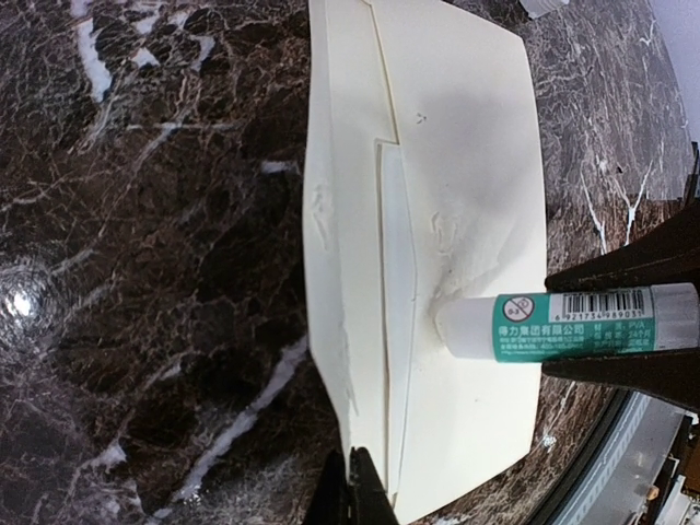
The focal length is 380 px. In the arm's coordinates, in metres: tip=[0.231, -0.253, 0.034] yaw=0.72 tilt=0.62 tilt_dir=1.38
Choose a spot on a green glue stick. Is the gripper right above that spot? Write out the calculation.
Green glue stick: pixel (518, 327)
Going straight down, the gripper lands at: (315, 431)
Offset right in the image ≈ 0.051 m
Offset up in the image ≈ 0.034 m
Image right, in the arm's axes = (cos(yaw), sin(yaw)) = (cos(0.72), sin(0.72)) = (0.752, 0.659)
Image up, in the arm's axes = (-sin(yaw), cos(yaw)) = (-0.659, 0.752)
Move = offset right × image right + offset up × image up = 0.051 × (0.752, 0.659) + 0.034 × (-0.659, 0.752) = (0.016, 0.059) m
Goal = tip + move = (0.231, -0.253) + (0.016, 0.059) = (0.247, -0.194) m
Distance to move = √(0.016² + 0.059²) = 0.061 m
Lined up (within 0.02 m)? 0.061 ≥ 0.02, so no
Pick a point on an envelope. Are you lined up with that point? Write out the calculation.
Envelope: pixel (423, 183)
Going straight down, the gripper lands at: (315, 431)
Offset right in the image ≈ 0.042 m
Offset up in the image ≈ 0.079 m
Image right, in the arm's axes = (cos(yaw), sin(yaw)) = (cos(0.72), sin(0.72)) = (0.752, 0.659)
Image up, in the arm's axes = (-sin(yaw), cos(yaw)) = (-0.659, 0.752)
Move = offset right × image right + offset up × image up = 0.042 × (0.752, 0.659) + 0.079 × (-0.659, 0.752) = (-0.020, 0.087) m
Goal = tip + move = (0.231, -0.253) + (-0.020, 0.087) = (0.211, -0.166) m
Distance to move = √((-0.020)² + 0.087²) = 0.089 m
Lined up (within 0.02 m)? 0.089 ≥ 0.02, so no
